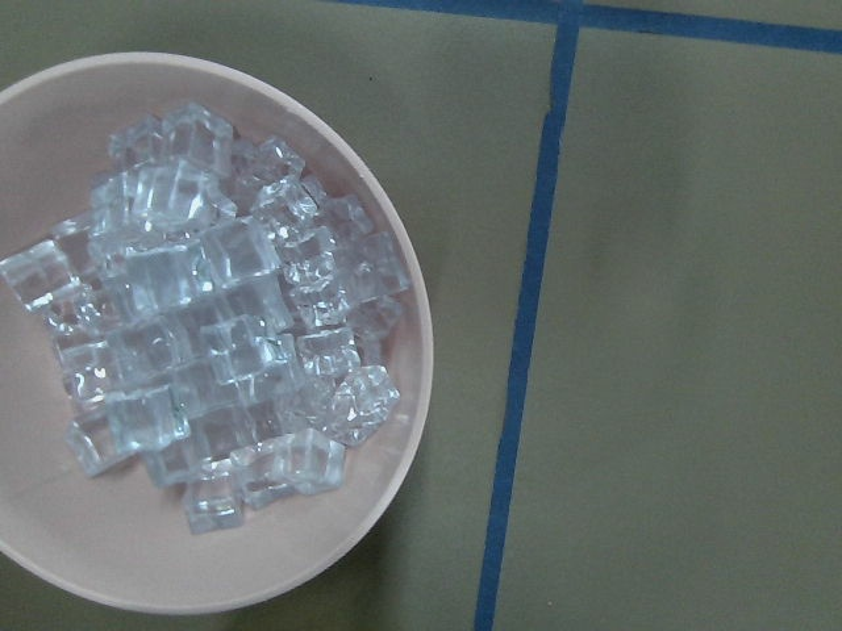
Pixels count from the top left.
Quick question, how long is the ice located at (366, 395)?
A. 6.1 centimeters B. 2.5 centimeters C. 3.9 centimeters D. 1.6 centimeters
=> C
